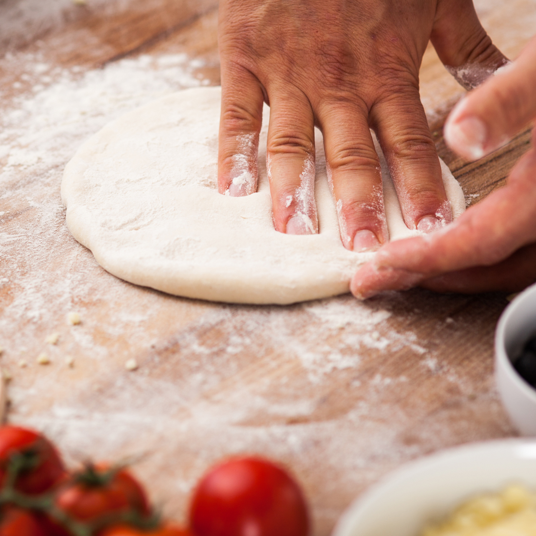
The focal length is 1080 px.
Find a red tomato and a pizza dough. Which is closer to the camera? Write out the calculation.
Red tomato: pixel (6, 450), depth ~ 42.4 cm
Pizza dough: pixel (199, 224), depth ~ 57.5 cm
Depths: 42.4 < 57.5
Closer: red tomato
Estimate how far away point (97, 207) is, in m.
0.60
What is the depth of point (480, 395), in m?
0.49
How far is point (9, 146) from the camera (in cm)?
67.9
